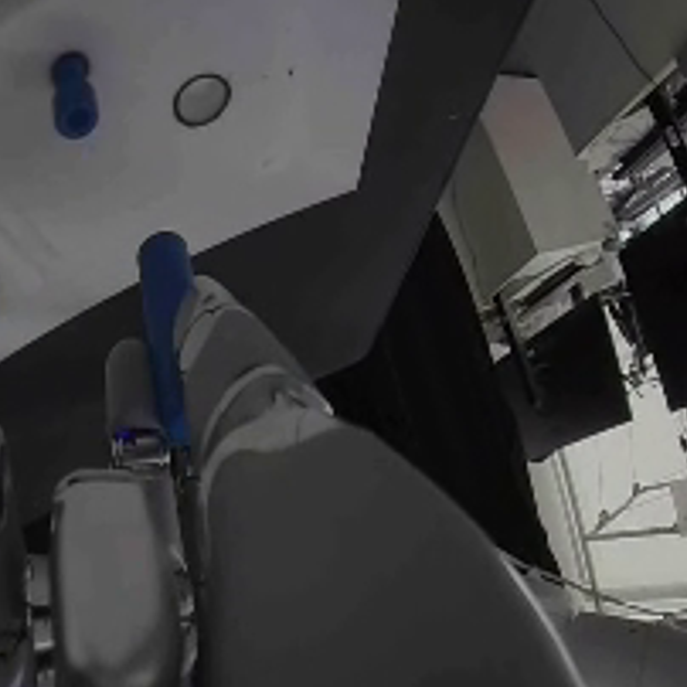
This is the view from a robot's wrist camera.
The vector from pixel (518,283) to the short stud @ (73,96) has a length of 67.8 inches.
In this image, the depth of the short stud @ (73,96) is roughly 4.6 inches.
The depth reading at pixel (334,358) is 25.2 inches.
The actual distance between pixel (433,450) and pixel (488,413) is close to 9.4 inches.
